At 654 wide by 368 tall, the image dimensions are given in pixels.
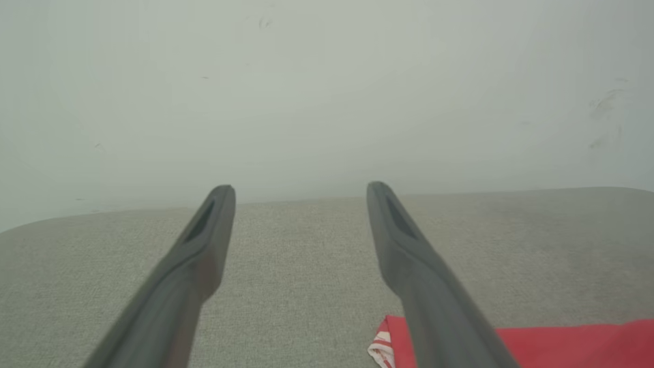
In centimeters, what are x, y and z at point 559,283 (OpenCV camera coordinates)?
(24.1, 10.4, 35.2)

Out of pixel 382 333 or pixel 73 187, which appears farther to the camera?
pixel 73 187

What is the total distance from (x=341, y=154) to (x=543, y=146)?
0.47 m

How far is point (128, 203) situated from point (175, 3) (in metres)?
0.39

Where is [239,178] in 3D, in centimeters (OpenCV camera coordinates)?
(-17.5, -1.3, 66.5)

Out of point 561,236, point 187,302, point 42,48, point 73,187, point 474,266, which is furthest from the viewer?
point 73,187

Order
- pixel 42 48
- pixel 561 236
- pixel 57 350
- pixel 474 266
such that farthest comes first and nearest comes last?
pixel 42 48
pixel 561 236
pixel 474 266
pixel 57 350

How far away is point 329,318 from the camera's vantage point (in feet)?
1.01

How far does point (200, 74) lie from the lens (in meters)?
0.57

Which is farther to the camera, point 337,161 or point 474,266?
point 337,161

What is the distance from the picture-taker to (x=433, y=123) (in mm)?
682

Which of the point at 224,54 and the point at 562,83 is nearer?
the point at 224,54

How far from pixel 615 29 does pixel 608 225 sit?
46.4 cm

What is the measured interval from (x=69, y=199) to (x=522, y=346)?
0.77m

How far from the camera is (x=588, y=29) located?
64.9 centimetres

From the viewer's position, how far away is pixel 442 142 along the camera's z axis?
706 millimetres

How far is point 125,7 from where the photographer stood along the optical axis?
50.7 cm

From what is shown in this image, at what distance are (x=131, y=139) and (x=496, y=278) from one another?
622 millimetres

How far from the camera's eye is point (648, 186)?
2.836ft

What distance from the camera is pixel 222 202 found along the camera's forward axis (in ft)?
0.30

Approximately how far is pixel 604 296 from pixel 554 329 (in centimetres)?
9.5

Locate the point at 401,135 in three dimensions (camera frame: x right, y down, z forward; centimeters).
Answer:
(15.0, -10.1, 68.2)

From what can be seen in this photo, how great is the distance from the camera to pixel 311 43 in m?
0.58
